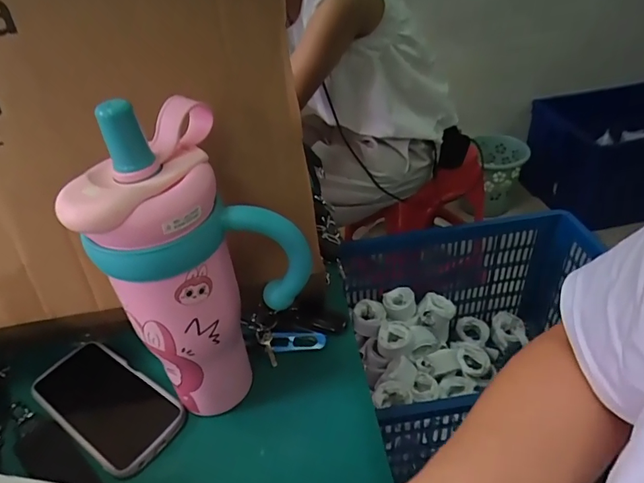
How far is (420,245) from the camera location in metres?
1.217

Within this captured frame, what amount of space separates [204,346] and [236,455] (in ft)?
0.381

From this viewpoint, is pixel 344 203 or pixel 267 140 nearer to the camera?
pixel 267 140

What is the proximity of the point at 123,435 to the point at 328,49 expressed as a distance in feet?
2.467

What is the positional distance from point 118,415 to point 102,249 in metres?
0.330

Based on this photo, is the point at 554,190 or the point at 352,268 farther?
the point at 554,190

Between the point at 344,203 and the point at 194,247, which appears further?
the point at 344,203

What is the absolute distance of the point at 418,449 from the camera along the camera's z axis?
0.860m

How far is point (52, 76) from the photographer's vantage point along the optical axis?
367 mm

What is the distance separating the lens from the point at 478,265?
1.251 m

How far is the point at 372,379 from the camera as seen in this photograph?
1135mm

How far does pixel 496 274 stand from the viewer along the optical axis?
4.159 feet

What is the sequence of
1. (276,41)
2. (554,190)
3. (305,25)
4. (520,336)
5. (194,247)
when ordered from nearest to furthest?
1. (194,247)
2. (276,41)
3. (305,25)
4. (520,336)
5. (554,190)

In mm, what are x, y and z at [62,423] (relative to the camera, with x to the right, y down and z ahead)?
(-255, 179, 447)

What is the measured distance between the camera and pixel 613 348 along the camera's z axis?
26.6 centimetres

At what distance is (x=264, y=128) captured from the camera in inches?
15.79

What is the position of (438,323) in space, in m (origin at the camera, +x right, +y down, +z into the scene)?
(0.301, 0.212, 1.175)

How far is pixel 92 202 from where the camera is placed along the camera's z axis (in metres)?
0.288

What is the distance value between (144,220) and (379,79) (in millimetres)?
754

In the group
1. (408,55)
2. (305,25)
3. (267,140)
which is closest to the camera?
(267,140)

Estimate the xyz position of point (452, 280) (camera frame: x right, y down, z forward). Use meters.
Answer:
(0.372, 0.110, 1.297)

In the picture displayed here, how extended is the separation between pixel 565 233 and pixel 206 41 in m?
1.096

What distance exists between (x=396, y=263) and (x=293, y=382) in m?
0.733
